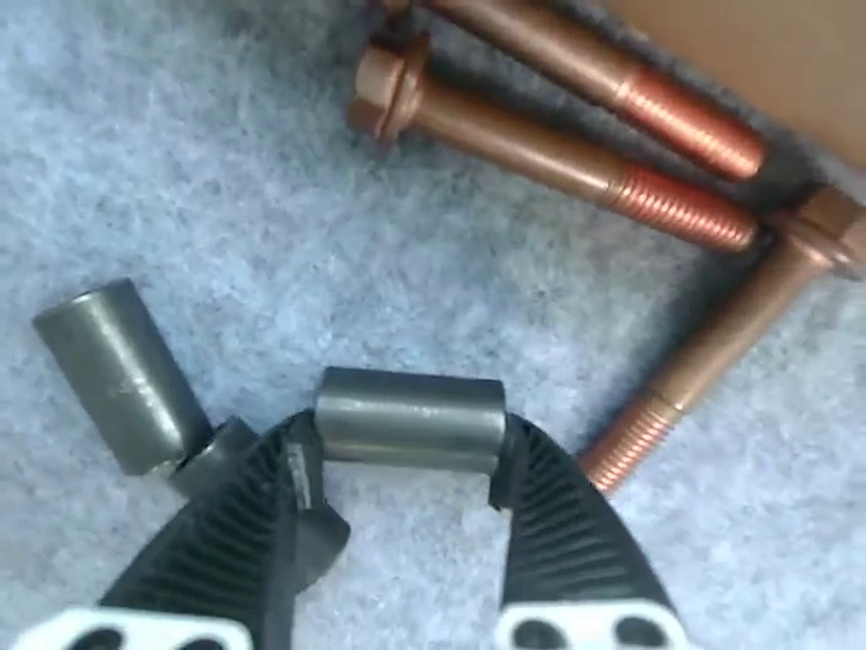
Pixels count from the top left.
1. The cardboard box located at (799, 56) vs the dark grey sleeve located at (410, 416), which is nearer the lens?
The cardboard box
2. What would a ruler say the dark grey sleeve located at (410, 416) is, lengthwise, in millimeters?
Approximately 33mm
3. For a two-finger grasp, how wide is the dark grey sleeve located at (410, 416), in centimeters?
Approximately 1.6cm
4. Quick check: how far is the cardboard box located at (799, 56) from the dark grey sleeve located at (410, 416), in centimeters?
Approximately 7.3cm
